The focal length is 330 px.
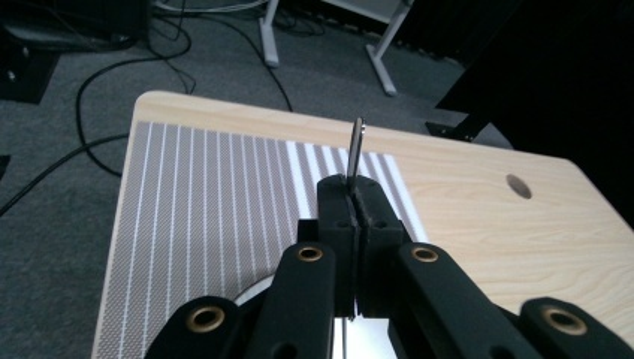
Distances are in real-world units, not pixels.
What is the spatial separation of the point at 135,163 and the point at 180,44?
1.43m

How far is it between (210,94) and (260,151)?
3.737ft

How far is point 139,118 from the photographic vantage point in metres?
0.32

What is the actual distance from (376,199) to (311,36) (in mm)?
2159

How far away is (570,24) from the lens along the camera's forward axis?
1.23 m

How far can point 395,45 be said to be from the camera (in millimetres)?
2470

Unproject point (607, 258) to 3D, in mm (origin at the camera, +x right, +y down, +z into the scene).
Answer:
(444, 120, 492)

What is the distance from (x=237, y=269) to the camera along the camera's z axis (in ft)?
0.86

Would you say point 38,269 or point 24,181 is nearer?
point 38,269

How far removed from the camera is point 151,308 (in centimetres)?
22.3

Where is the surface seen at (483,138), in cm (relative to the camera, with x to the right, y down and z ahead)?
(104.0, -25.9, 201.9)

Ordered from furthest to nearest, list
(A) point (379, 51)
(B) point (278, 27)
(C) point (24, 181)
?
(A) point (379, 51)
(B) point (278, 27)
(C) point (24, 181)

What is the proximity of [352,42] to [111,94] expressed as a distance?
5.162 feet

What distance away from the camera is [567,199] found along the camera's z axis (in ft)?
1.83

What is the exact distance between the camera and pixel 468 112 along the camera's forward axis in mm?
1742

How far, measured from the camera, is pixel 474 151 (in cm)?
53.2

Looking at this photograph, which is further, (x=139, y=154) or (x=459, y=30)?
(x=459, y=30)
